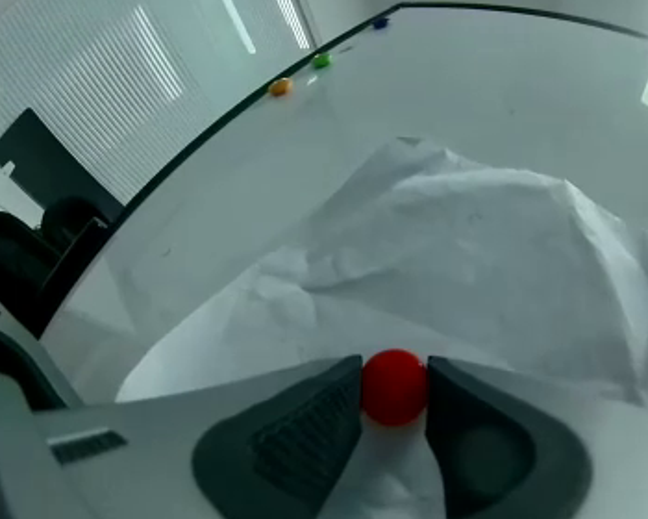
**The red magnet near x=395, y=384 is how far from the camera?**
11 cm

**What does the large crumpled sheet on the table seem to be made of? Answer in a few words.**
Thin white paper or fabric

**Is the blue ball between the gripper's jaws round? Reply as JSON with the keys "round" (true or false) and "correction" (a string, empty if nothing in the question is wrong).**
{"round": true, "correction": "The ball between the gripper's jaws is red, not blue."}

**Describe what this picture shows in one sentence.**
A gripper holds a small red ball above a pale table with a crumpled white sheet on it, while a few small colored objects sit near the table's far edge.

